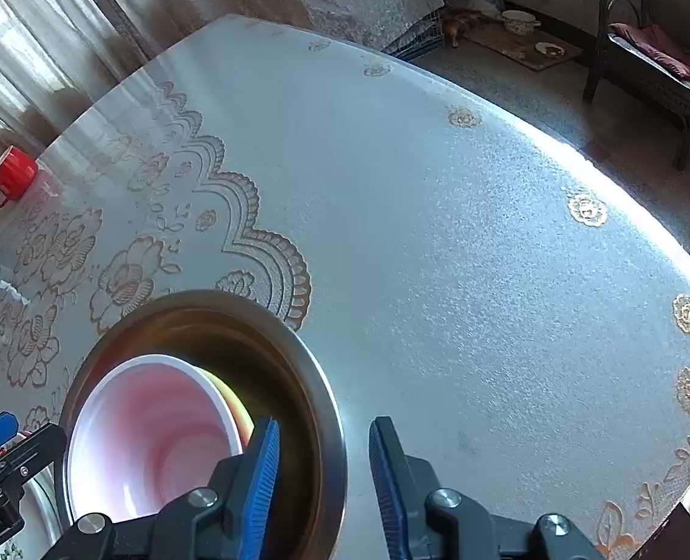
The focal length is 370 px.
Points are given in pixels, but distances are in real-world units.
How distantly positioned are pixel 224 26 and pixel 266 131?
18.50 inches

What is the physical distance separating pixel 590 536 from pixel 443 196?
8.65 inches

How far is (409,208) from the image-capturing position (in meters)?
0.24

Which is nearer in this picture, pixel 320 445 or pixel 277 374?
pixel 320 445

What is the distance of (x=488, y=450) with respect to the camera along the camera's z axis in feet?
0.51

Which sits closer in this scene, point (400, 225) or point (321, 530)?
point (321, 530)

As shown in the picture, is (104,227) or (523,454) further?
(104,227)

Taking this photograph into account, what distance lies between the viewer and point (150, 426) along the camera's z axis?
0.573ft

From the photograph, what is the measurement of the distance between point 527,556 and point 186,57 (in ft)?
2.43

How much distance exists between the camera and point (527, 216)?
216 millimetres

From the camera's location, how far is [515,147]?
24.7 centimetres

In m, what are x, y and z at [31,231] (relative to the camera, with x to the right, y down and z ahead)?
(-0.466, -0.092, 0.411)

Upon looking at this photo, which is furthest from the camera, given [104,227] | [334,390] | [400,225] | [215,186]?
[104,227]

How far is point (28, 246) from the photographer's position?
1.285 ft

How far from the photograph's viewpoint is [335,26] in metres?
1.39

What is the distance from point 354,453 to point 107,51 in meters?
1.91

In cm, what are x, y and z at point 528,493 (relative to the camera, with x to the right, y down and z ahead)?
(9.0, 9.8, 14.1)

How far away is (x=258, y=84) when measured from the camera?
1.266 feet

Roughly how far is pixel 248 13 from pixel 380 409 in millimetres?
1770

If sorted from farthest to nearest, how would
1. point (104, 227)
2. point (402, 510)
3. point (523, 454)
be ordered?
point (104, 227)
point (523, 454)
point (402, 510)

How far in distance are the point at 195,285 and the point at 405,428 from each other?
17.5 cm

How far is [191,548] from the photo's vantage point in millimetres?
53

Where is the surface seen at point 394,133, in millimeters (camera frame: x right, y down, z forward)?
(40, -118, 281)
